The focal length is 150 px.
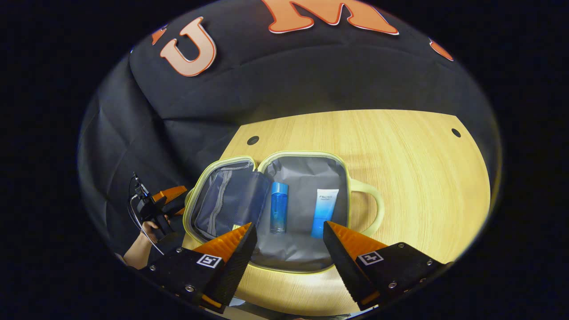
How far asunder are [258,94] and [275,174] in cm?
33.7

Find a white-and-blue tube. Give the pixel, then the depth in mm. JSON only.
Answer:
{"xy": [324, 212], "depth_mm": 285}

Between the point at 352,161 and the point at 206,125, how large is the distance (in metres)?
0.67

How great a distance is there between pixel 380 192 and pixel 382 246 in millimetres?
259

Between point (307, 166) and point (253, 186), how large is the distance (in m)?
0.15

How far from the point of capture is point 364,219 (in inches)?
10.22

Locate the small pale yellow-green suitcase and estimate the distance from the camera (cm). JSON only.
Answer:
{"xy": [306, 269], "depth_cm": 20.8}

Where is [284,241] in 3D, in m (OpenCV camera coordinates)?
(-0.001, 0.192, 0.274)

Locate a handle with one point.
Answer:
(375, 209)

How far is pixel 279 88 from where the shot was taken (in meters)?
0.43

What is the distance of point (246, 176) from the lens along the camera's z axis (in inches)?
15.59

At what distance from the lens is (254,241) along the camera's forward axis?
132mm

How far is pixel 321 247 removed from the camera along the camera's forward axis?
0.790 feet

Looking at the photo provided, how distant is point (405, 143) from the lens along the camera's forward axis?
1.071ft

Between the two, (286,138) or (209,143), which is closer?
(286,138)

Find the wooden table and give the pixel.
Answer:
(422, 177)

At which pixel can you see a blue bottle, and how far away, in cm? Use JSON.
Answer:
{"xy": [279, 206], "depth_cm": 31.4}

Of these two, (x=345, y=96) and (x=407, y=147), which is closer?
(x=407, y=147)

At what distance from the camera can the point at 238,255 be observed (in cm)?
8.5

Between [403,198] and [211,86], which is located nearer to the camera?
[403,198]

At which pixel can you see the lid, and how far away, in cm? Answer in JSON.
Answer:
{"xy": [226, 199], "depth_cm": 36.6}

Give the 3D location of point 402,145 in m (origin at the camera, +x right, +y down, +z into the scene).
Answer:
(0.365, -0.066, 0.328)

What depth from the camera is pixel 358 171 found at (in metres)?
0.34
